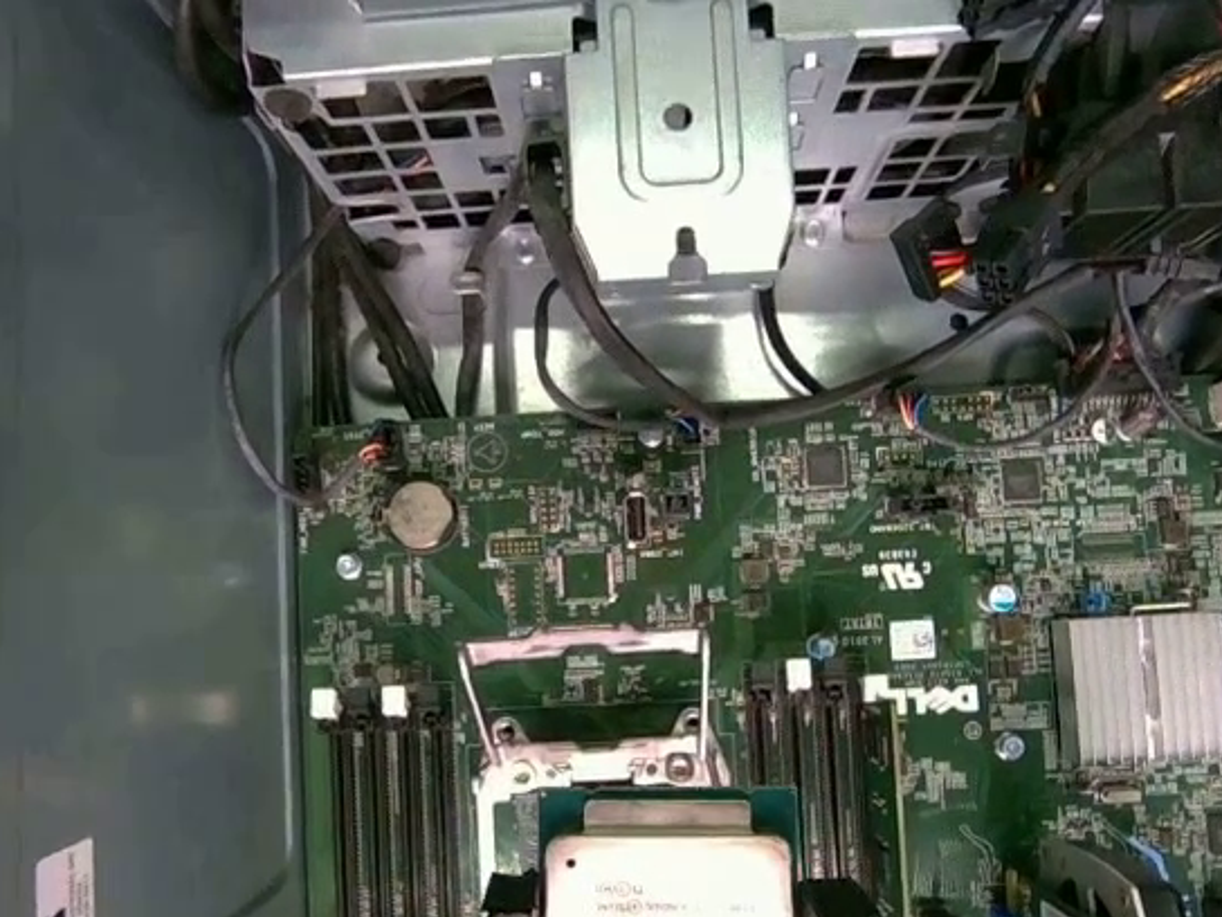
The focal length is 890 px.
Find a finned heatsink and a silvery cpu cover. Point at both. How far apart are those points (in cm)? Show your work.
Finned heatsink: pixel (1142, 686), depth ≈ 24.9 cm
Silvery cpu cover: pixel (529, 646), depth ≈ 21.7 cm
Difference in the image plane ≈ 17.2 cm
Depth difference = 24.9 − 21.7 = 3.2 cm
Total distance = √(difference in the image plane² + depth difference²) = √(17.2² + 3.2²) = 17.5 cm
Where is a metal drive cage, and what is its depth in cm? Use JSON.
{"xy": [668, 158], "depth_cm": 19.2}
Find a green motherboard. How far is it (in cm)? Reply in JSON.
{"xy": [940, 563], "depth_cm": 26.5}
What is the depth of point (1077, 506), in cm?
26.4
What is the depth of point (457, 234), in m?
0.29
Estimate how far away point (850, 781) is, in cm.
25.9
